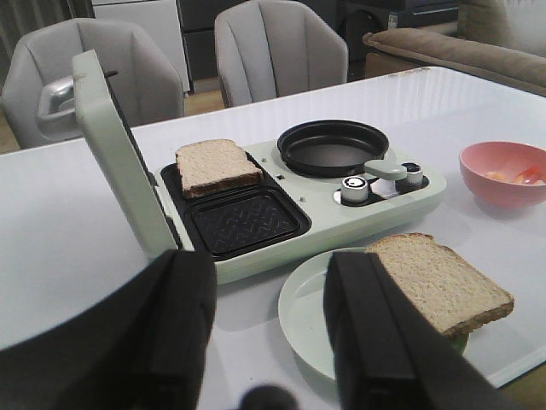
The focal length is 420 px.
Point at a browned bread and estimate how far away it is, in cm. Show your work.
Pixel: (457, 298)
Endpoints: (380, 240), (487, 322)
Span in the image = sqrt((487 - 380)^2 + (322 - 240)^2) = 135 px
Real span ≈ 13.5 cm
Depth = focal length * real span / span in the image = 420 * 13.5 / 135 = 42.0 cm
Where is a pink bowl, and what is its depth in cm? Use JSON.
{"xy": [508, 158], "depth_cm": 62.5}
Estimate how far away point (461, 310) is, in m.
0.40
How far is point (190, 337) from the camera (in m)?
0.08
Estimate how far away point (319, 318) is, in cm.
42.9
